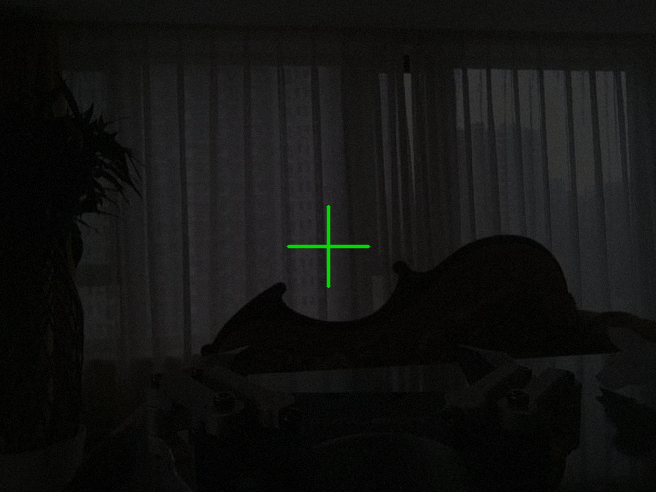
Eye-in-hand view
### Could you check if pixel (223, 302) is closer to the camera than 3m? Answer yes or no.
yes

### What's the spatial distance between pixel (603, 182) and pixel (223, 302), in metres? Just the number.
2.44

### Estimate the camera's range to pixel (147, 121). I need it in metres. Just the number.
2.47

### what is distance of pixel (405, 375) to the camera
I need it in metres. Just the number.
0.70

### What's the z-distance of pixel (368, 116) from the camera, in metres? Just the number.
2.60

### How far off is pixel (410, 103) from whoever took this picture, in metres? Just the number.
2.65

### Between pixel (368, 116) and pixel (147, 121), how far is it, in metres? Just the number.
1.26

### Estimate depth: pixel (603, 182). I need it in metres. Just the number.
2.73

